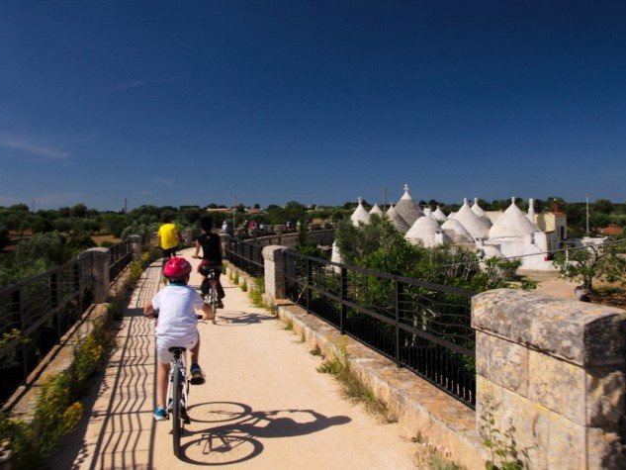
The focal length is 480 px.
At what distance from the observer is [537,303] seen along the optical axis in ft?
9.54

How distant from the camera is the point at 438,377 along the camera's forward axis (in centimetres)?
453

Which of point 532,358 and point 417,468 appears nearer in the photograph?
point 532,358

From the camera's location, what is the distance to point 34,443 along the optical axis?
3585mm

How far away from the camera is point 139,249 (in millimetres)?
21238

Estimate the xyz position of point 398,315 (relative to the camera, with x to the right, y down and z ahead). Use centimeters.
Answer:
(91, 86, 511)

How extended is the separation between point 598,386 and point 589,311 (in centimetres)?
38

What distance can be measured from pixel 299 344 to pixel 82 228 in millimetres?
63461

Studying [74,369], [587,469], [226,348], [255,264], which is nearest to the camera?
[587,469]

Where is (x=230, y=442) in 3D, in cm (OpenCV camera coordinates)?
(-71, 180, 410)

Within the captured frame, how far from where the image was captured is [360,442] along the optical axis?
4125 mm

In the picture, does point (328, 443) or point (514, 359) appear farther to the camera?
point (328, 443)

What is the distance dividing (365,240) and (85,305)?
89.5 ft

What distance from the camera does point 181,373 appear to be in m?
4.02

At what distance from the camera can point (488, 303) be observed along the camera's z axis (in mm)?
3261

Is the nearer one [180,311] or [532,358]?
[532,358]

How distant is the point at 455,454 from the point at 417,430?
55 centimetres

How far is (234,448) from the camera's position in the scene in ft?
13.1

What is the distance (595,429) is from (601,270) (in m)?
28.3

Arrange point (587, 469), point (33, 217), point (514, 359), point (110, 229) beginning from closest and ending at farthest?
point (587, 469)
point (514, 359)
point (110, 229)
point (33, 217)

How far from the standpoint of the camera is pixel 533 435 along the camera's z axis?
2.85 meters

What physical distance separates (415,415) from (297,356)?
2.88 metres

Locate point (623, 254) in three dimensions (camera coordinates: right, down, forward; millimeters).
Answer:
(18935, 1214, 29559)
